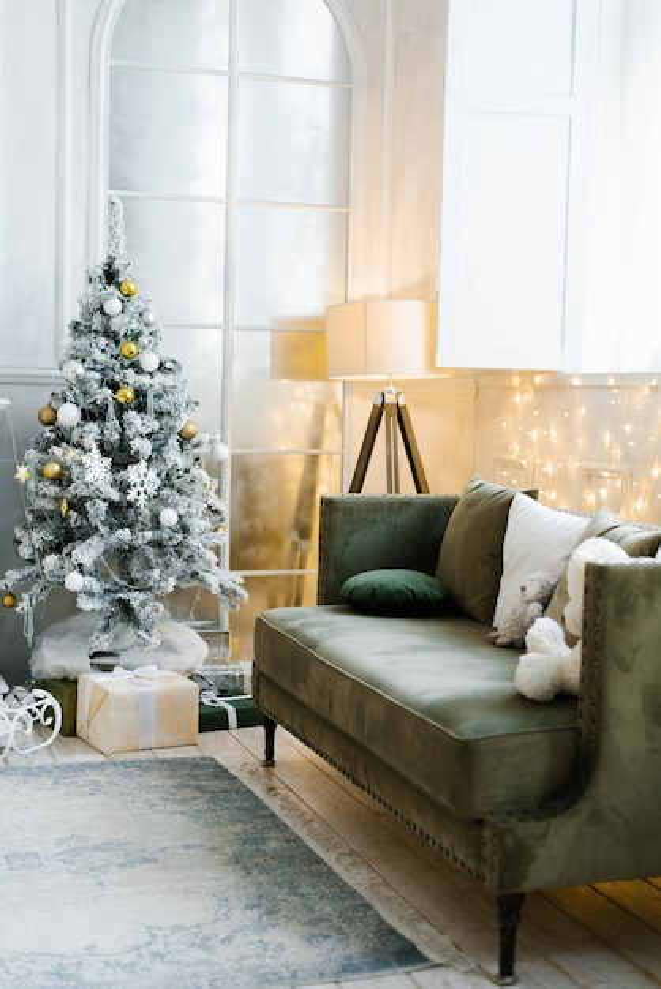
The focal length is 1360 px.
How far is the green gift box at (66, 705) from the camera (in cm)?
439.1
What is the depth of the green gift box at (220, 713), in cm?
453.1
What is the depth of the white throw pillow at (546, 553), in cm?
361.3
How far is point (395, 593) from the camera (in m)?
3.863
